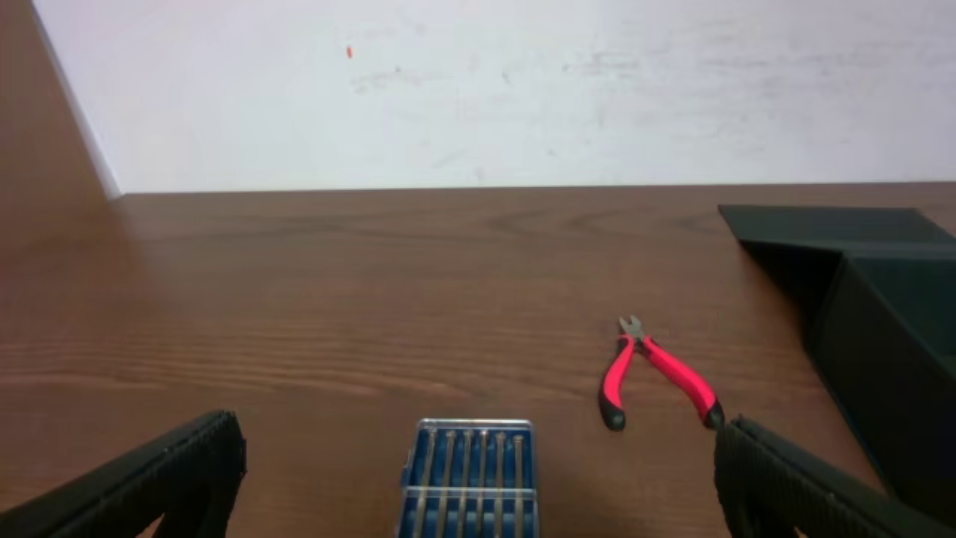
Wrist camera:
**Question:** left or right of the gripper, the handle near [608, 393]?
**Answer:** Right.

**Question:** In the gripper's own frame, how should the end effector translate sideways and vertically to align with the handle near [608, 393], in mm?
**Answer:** Right by 80 mm, down by 132 mm.

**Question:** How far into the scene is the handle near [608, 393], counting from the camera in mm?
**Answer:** 305 mm.

